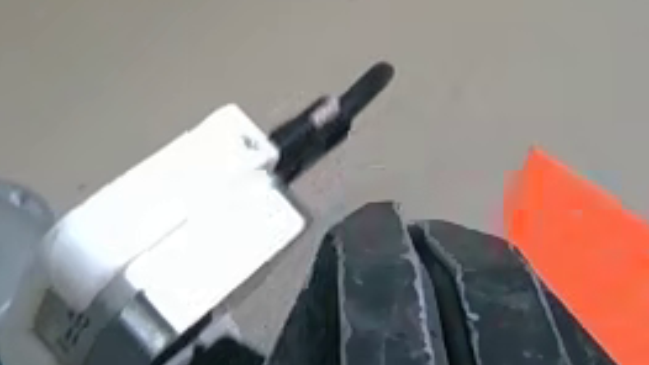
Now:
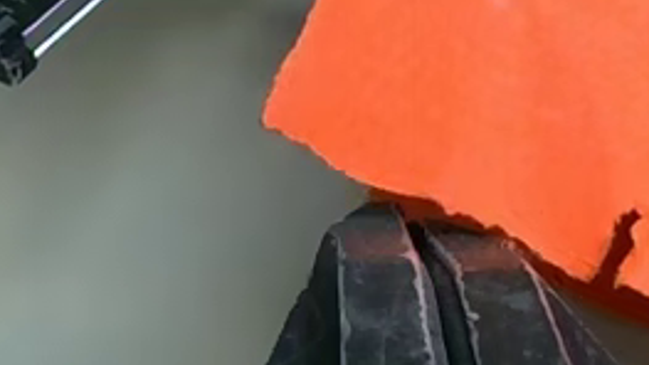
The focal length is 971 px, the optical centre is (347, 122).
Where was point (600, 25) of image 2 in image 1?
out of view
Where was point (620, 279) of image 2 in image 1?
out of view
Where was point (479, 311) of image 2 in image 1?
on the gripper
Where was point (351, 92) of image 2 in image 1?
out of view
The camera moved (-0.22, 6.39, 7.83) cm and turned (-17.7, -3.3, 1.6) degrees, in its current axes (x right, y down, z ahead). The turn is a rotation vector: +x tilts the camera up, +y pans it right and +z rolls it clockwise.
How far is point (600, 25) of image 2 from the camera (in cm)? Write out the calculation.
Same point in image 1: out of view, so can't triangulate
Depth ≈ 10.4 cm
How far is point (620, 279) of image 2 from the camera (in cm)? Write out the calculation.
Same point in image 1: out of view, so can't triangulate
Depth ≈ 9.7 cm
